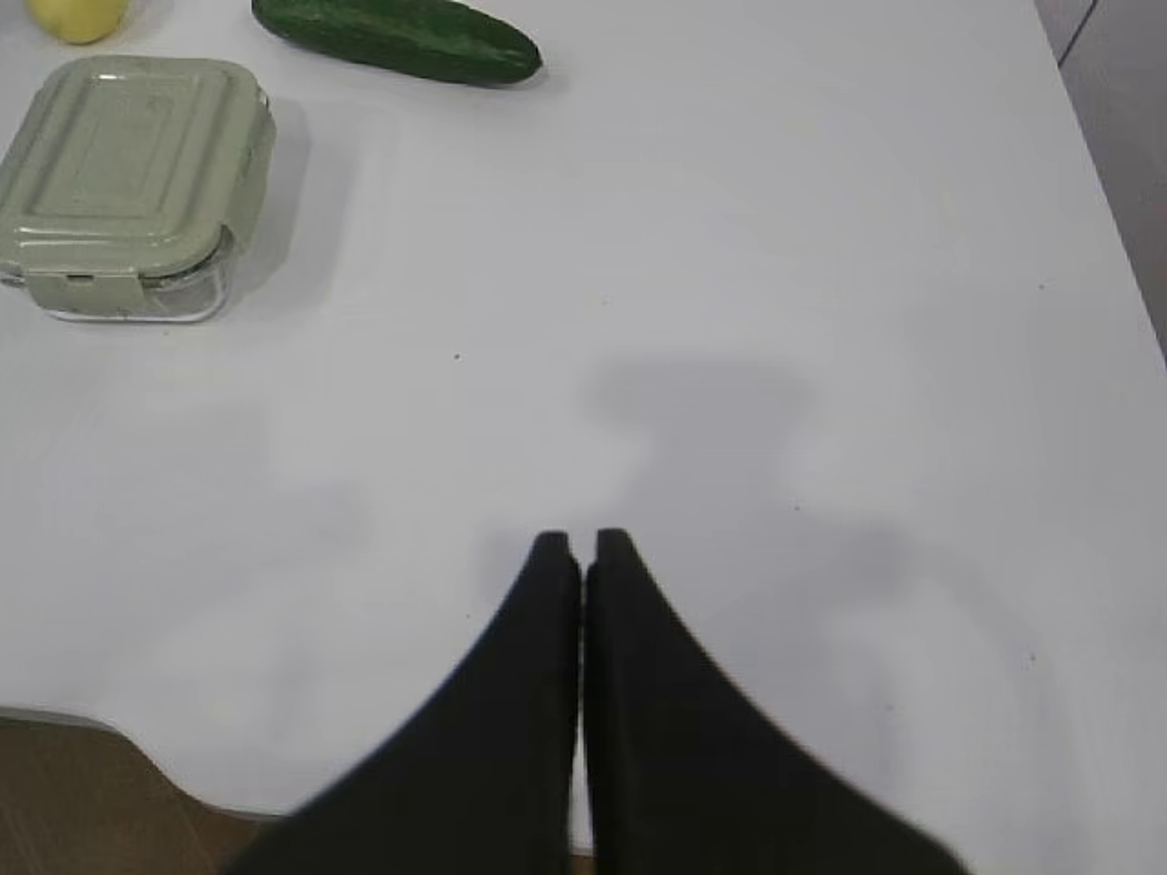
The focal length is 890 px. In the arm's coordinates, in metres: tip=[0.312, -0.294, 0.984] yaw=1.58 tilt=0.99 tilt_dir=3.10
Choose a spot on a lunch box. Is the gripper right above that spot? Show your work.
Lunch box: at (128, 183)
Where the gripper would land: (521, 825)
Offset right in the picture ≈ -0.178 m
Offset up in the picture ≈ 0.252 m
Picture right, in the arm's axes = (cos(yaw), sin(yaw)) = (cos(1.58), sin(1.58)) = (-0.009, 1.000)
Picture up, in the arm's axes = (-sin(yaw), cos(yaw)) = (-1.000, -0.009)
Move = offset right * picture right + offset up * picture up = -0.178 * (-0.009, 1.000) + 0.252 * (-1.000, -0.009) = (-0.250, -0.180) m
Target = tip + move = (0.312, -0.294) + (-0.250, -0.180) = (0.062, -0.474) m
Length of the move = sqrt((-0.250)^2 + (-0.180)^2) = 0.308 m
Lined up (within 0.02 m)? 0.308 >= 0.02, so no
